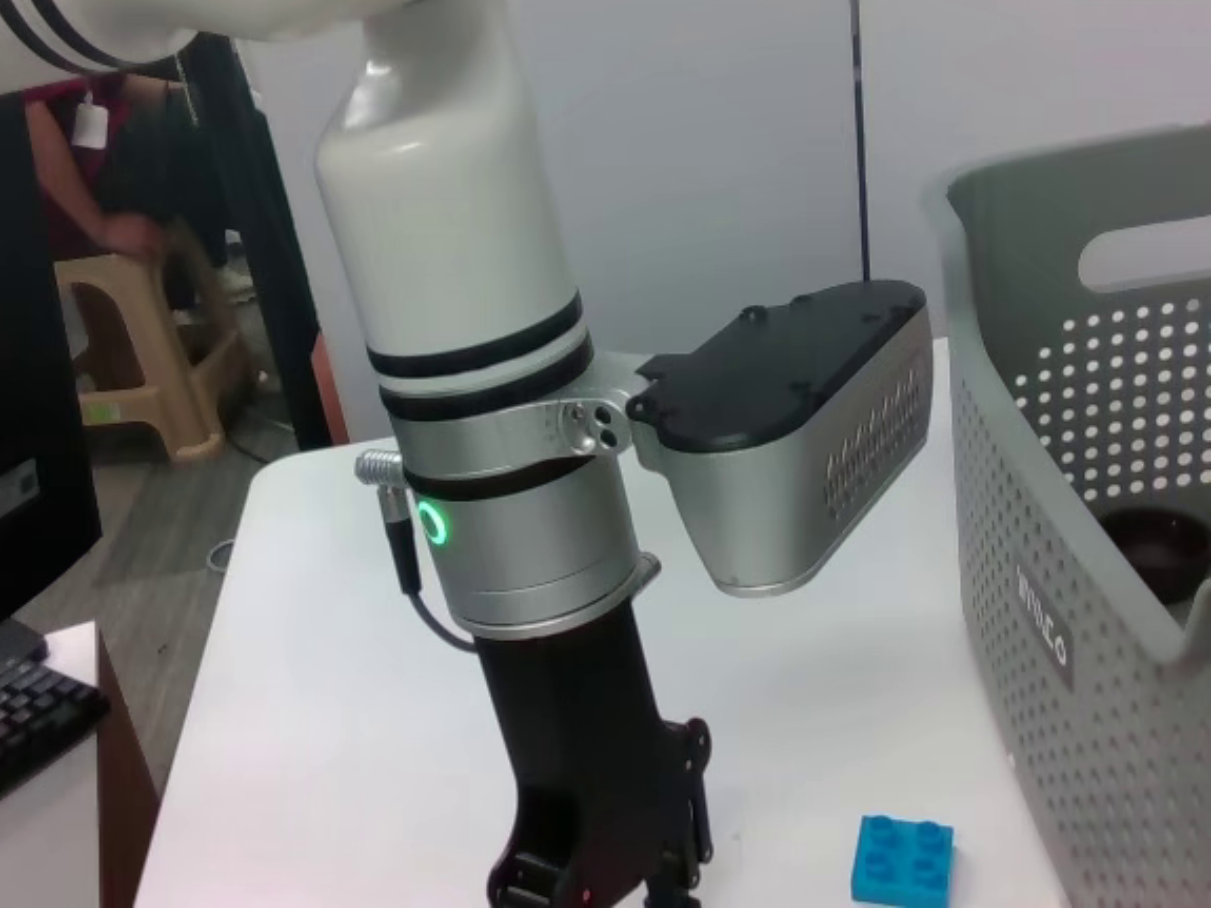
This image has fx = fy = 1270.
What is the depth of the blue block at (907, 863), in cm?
41.5
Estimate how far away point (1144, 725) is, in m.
0.325
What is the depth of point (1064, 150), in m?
0.502
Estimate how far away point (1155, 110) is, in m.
0.822
